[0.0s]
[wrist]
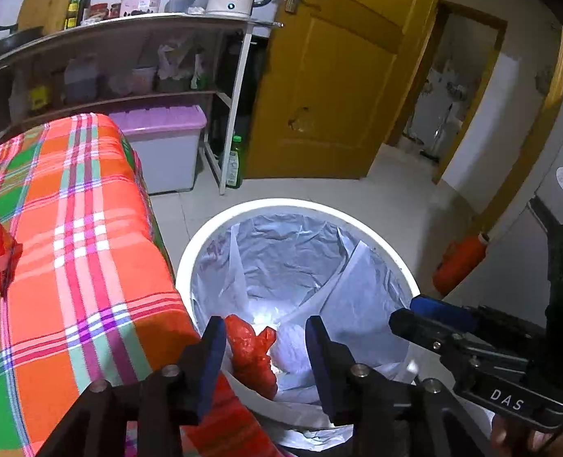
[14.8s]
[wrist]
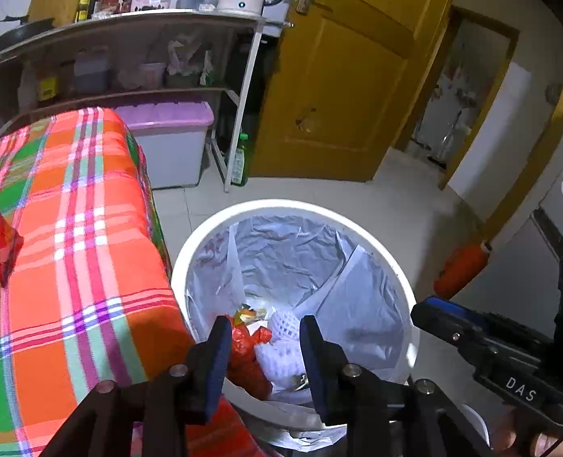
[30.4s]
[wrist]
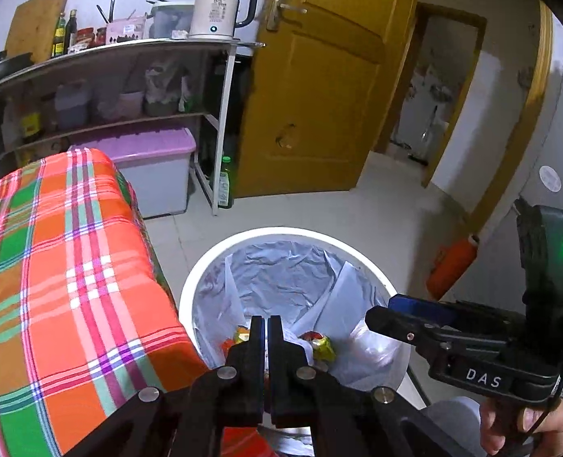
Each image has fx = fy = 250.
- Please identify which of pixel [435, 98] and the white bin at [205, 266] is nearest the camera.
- The white bin at [205, 266].
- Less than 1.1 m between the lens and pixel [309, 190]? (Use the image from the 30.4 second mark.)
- No.
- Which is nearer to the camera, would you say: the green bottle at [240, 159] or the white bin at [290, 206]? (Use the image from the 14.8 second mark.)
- The white bin.
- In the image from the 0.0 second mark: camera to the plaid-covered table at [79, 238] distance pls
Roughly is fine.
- 0.13 m.
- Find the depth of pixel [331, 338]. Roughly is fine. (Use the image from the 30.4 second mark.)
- 0.33 m.
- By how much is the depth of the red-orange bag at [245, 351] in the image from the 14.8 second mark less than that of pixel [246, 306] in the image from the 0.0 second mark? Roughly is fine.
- 0.09 m.
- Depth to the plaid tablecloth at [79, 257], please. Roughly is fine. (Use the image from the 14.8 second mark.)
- 0.12 m.
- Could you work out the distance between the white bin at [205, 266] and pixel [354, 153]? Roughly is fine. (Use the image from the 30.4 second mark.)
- 1.34 m.
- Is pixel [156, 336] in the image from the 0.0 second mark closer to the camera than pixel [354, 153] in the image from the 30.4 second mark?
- Yes.
